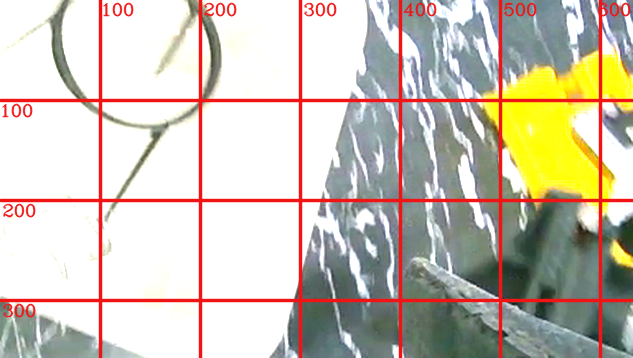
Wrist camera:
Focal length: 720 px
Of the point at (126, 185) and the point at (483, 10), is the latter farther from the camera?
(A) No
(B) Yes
(B)
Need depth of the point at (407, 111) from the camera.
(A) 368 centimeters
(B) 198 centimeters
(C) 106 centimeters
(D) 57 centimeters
(D)
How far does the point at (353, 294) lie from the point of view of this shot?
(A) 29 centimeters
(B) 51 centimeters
(B)
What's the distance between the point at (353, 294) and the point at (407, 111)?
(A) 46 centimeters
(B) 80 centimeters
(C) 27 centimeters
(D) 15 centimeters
(D)
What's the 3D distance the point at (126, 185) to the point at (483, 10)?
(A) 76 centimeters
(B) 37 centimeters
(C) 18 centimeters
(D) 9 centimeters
(B)
